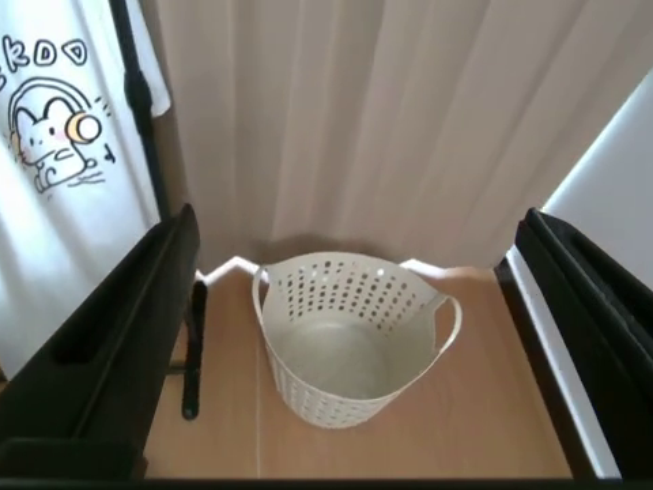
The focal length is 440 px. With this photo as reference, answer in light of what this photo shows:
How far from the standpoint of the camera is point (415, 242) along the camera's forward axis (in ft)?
4.50

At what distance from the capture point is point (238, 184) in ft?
3.63

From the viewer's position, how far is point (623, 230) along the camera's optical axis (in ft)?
3.49

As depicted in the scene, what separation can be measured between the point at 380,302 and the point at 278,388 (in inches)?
13.72

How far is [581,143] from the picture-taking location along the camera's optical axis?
42.91 inches

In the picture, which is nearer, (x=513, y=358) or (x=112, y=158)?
(x=112, y=158)

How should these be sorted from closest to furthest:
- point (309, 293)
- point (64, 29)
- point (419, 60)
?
point (64, 29), point (419, 60), point (309, 293)

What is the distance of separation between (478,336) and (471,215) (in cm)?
38.4

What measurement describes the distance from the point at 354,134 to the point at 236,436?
0.80m

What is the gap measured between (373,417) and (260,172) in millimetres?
702

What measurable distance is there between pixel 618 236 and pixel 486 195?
0.34 metres

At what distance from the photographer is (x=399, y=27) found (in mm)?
802

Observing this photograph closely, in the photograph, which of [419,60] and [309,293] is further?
[309,293]

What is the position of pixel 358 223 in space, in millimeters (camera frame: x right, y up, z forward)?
(91, 61, 1270)

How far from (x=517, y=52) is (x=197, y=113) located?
0.67 meters

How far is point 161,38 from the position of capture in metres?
0.80

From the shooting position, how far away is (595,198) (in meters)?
1.14

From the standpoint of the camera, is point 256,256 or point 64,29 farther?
point 256,256

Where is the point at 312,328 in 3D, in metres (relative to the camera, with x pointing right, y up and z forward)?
(-0.043, -0.242, 1.267)

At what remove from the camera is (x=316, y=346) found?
1.23 m

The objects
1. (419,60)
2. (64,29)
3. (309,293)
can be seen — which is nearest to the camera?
(64,29)

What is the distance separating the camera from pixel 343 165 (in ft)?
3.53

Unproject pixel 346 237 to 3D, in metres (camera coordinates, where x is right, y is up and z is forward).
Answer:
(0.058, 0.023, 1.313)
